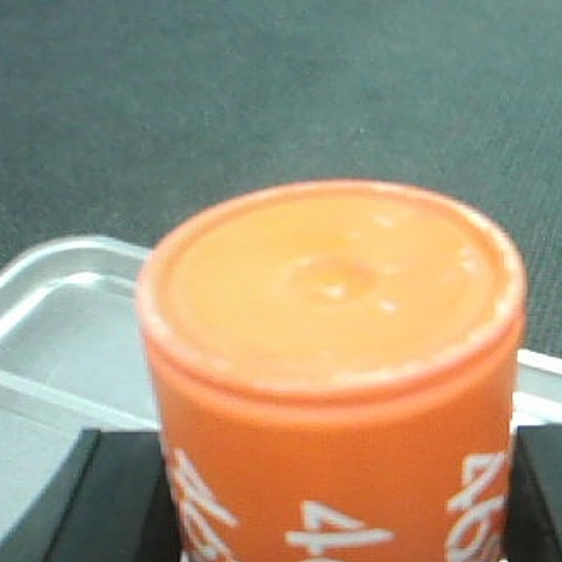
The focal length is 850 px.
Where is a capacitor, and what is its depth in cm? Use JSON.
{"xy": [333, 386], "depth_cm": 7.2}
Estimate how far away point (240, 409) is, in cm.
7.5
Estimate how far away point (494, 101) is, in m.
0.313
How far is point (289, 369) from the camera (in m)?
0.074
